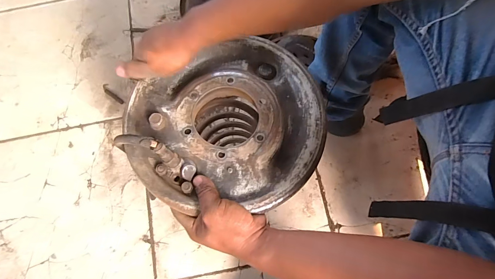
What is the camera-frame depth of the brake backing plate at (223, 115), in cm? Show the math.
Opposite edges: (123, 126), (325, 126)
Real span across the view ≈ 27.4 cm
Apparent span = 325 − 123 = 202 px
Focal length ≈ 290 px
Depth = focal length × real span ÷ apparent span = 290 × 27.4 ÷ 202 = 39.3 cm
